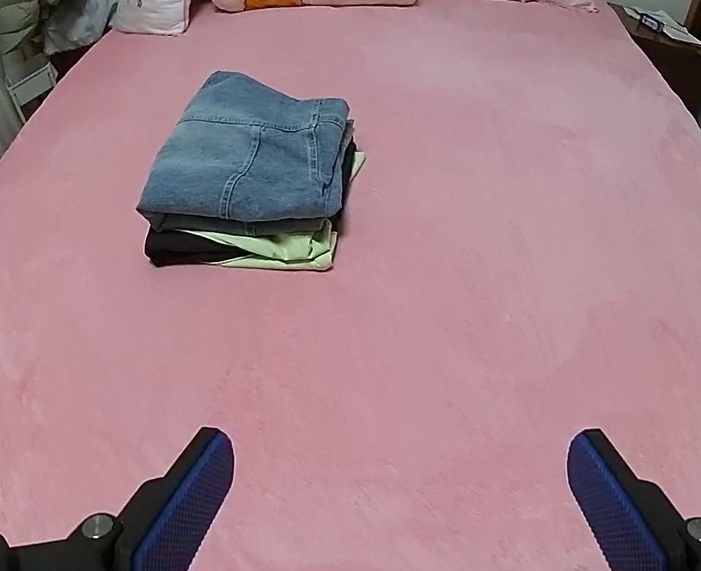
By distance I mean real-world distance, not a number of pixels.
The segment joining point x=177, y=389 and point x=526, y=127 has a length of 73.0 centimetres.
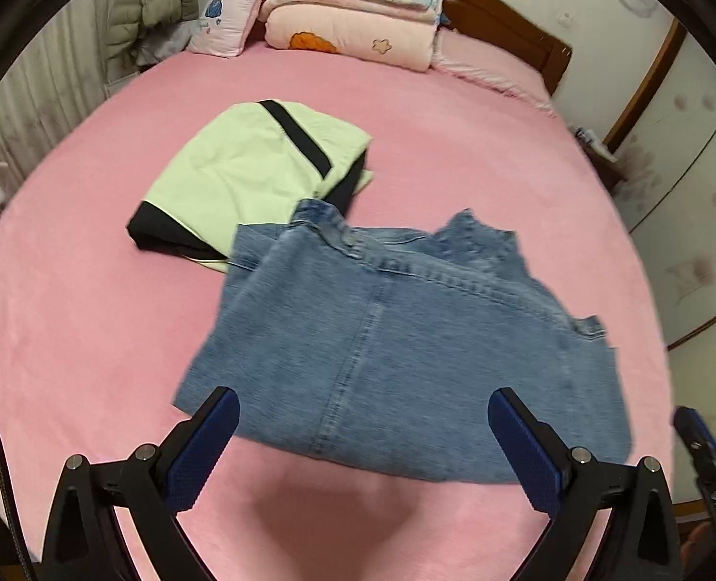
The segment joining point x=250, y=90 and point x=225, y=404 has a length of 78.2 centimetres.
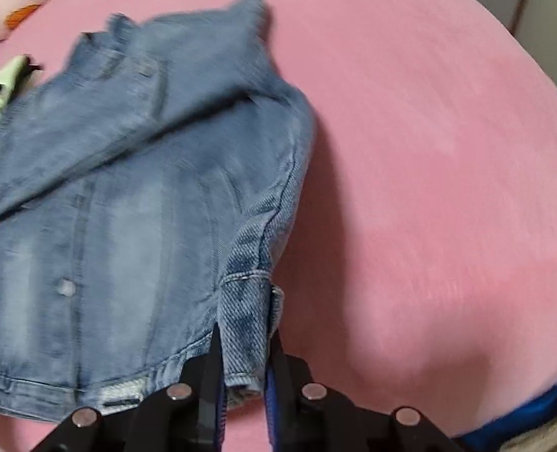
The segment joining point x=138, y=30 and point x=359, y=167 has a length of 41.2 centimetres.
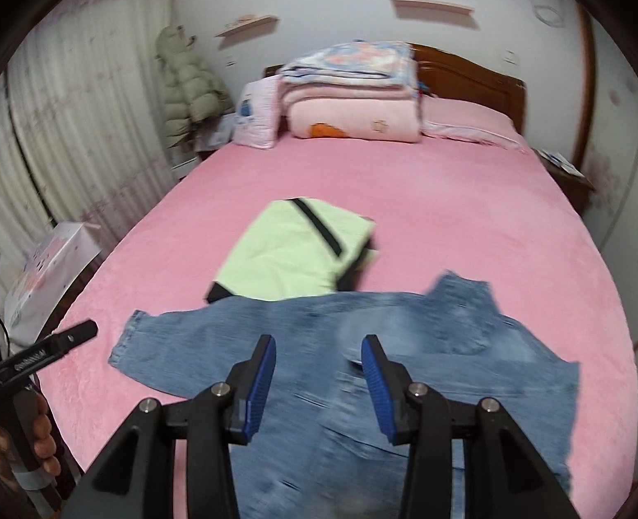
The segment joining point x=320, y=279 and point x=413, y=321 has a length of 17.8 centimetres.
